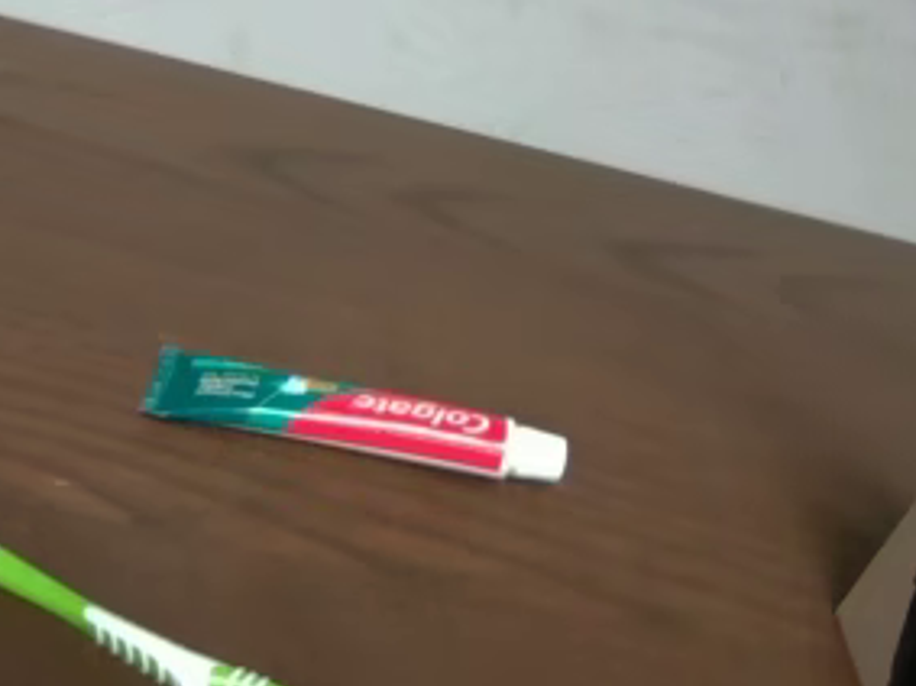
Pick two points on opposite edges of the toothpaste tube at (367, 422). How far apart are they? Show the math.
Physical size ≈ 14.6 cm
Edges: (152, 379), (564, 463)
Size in pixels = √((564 - 152)² + (463 - 379)²) = 420 px
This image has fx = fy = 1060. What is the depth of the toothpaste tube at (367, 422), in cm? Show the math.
Distance from the camera = focal length × physical size / size in pixels = 1060 × 14.6 / 420 = 36.8 cm
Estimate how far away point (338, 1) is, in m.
0.590
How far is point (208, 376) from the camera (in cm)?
36.4
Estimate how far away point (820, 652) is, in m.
0.341
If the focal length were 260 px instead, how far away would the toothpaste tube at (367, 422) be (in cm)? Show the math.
Distance from the camera = focal length × physical size / size in pixels = 260 × 14.6 / 420 = 9.0 cm
